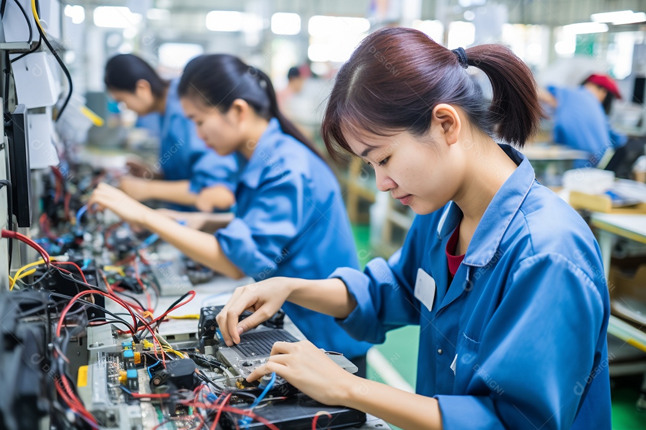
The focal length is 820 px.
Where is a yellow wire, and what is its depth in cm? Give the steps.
Location: (27, 273)
Edges: (9, 283), (52, 257)
Size in pixels = √((52 - 9)² + (283 - 257)²) = 50 px
True size ≈ 10.5 cm
Distance from the camera = focal length × true size / size in pixels = 820 × 10.5 / 50 = 172.2 cm
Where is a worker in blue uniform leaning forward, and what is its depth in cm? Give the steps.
Location: (264, 194)
Edges: (189, 63), (362, 372)
Size in pixels = √((362 - 189)² + (372 - 63)²) = 354 px
True size ≈ 92.3 cm
Distance from the camera = focal length × true size / size in pixels = 820 × 92.3 / 354 = 213.8 cm
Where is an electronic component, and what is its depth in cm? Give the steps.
Location: (20, 165)
Edges: (17, 106), (23, 226)
Size in pixels = √((23 - 17)² + (226 - 106)²) = 120 px
True size ≈ 24.0 cm
Distance from the camera = focal length × true size / size in pixels = 820 × 24.0 / 120 = 164.0 cm
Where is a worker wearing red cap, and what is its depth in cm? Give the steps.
Location: (584, 116)
Edges: (578, 87), (596, 164)
Size in pixels = √((596 - 578)² + (164 - 87)²) = 79 px
True size ≈ 43.5 cm
Distance from the camera = focal length × true size / size in pixels = 820 × 43.5 / 79 = 451.5 cm
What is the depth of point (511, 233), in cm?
143.2
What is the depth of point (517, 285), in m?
1.34
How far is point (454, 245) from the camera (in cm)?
164.9
